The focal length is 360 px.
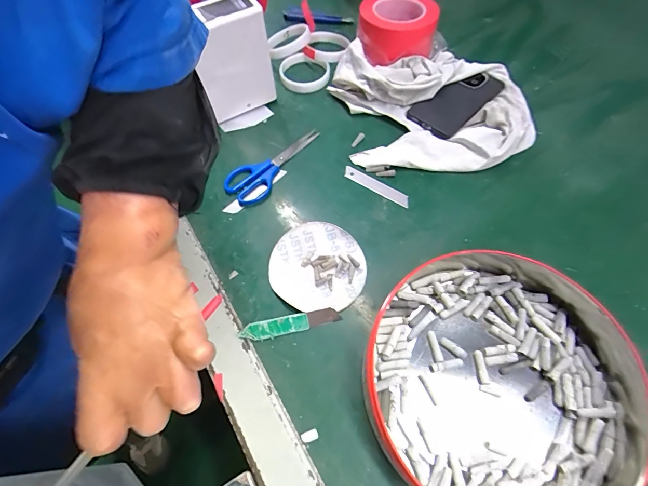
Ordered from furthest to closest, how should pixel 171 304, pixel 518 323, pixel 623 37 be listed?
pixel 623 37
pixel 518 323
pixel 171 304

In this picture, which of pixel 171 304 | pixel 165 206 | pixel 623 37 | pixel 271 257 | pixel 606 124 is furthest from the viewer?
pixel 623 37

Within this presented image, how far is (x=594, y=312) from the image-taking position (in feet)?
1.270

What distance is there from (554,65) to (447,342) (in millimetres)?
516

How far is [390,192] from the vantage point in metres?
0.497

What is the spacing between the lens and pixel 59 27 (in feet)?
0.649

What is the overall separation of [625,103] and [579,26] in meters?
0.246

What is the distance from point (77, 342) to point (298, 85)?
0.516m

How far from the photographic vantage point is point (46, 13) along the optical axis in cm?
19.0

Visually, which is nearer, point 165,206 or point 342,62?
point 165,206

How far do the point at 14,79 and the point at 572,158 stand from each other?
1.995 feet

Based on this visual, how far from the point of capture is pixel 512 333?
38.9 cm

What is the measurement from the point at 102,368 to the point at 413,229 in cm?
36.7

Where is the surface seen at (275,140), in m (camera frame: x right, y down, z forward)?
(-0.075, -0.158, 0.555)

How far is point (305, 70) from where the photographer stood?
25.12 inches

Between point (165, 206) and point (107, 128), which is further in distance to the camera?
point (165, 206)

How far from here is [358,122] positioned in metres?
0.560

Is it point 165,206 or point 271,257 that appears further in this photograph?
point 271,257

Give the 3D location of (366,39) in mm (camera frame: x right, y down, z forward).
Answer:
(71, -337, 593)

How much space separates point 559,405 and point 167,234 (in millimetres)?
396

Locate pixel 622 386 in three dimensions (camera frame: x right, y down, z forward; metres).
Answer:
(0.298, 0.143, 0.357)

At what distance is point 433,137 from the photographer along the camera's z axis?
0.527m

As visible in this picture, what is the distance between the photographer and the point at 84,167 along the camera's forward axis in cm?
22.6
